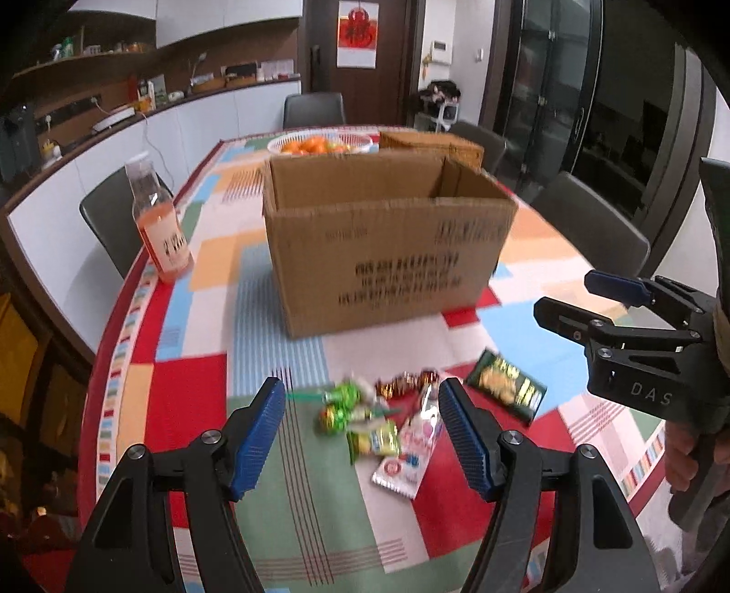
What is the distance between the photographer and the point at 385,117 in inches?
82.82

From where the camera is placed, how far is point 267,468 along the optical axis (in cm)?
20.4

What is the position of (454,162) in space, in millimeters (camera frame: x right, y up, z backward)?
(118, 189, -309)

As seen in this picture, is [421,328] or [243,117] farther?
[243,117]

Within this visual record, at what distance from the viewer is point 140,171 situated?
0.758ft

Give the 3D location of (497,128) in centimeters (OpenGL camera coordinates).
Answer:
(97.2, 130.1, -152.9)

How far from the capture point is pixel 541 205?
633 mm

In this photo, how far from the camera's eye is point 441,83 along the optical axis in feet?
5.448

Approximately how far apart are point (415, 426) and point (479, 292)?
0.584 feet

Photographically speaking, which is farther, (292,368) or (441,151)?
(441,151)

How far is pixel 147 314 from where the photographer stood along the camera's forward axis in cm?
30.4

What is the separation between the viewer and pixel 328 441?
0.225 m

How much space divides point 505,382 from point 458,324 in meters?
0.092

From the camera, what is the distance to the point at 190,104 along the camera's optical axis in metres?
1.247

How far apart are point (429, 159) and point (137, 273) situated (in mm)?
485

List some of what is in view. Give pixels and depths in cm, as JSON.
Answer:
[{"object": "yellow-green packet", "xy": [372, 440], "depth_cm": 21.1}, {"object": "dark green chip packet", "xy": [506, 388], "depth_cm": 25.1}, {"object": "open cardboard box", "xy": [387, 256], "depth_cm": 23.4}, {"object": "pink-white packet", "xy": [412, 444], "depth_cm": 21.4}]

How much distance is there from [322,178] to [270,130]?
1798 millimetres

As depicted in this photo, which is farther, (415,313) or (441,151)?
(441,151)
